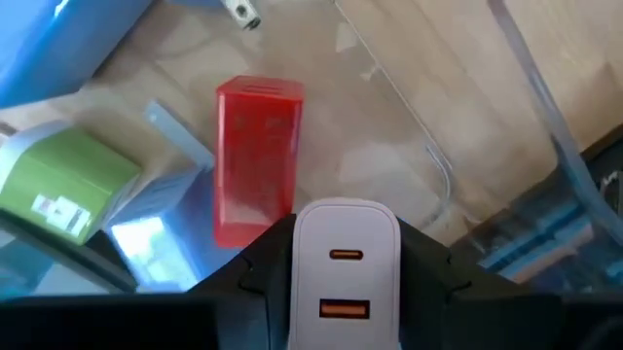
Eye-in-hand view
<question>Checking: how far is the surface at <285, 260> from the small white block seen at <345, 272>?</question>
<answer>1.5 centimeters</answer>
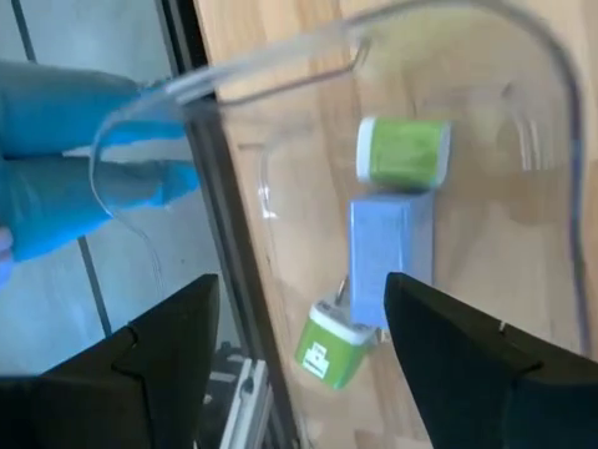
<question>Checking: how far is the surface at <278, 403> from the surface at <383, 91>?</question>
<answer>21.3 centimeters</answer>
